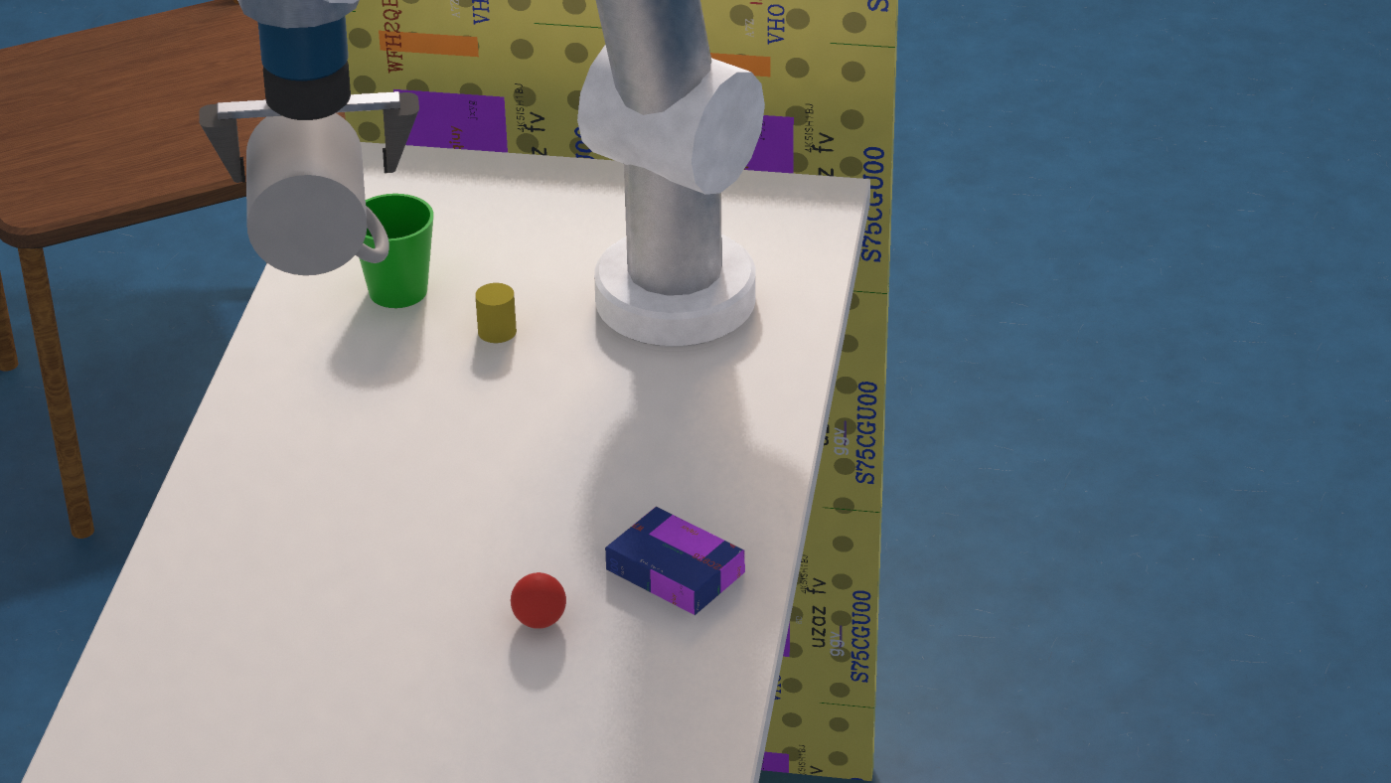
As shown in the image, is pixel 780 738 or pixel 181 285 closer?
pixel 780 738

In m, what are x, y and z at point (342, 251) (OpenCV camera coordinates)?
(-0.240, -0.095, 1.974)

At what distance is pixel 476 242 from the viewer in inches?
100.42

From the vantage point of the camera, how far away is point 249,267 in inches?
158.87

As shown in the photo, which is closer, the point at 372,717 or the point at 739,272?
the point at 372,717

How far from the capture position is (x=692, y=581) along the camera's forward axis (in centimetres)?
215.2

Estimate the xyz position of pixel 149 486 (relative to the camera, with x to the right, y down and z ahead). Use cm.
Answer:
(-68.7, 11.9, 365.6)

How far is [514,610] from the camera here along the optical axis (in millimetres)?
2134

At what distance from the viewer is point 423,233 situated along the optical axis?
2432mm

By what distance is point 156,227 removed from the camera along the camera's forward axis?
162.16 inches

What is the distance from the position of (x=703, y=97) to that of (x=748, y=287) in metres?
0.206

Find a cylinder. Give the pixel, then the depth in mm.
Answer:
[496, 312], 2413 mm

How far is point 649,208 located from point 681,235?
3.6cm

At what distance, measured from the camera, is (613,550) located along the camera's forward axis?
2182 mm

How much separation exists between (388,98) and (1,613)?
1696 millimetres

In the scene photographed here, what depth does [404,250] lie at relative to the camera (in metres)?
2.430

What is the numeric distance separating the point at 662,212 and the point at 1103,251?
176.7 cm

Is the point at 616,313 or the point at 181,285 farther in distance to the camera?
the point at 181,285

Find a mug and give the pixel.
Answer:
(309, 196)
